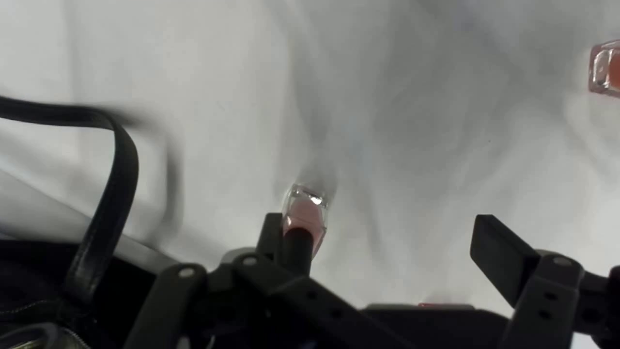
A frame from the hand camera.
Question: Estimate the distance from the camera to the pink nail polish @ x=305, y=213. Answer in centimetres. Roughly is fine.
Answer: 22cm

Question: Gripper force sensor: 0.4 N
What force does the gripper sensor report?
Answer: The gripper force sensor reports 0.4 N.

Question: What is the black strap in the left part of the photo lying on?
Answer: The black strap is lying on a white cloth-like surface.

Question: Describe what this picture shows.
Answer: A black gripper is over a pale, wrinkled surface with small glass bottles of pinkish and reddish color on it, and a black bag-like item with a strap is at the left.

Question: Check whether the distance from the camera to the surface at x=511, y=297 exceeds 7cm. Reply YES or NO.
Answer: YES

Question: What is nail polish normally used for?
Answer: Nail polish is normally used to color and decorate fingernails or toenails.

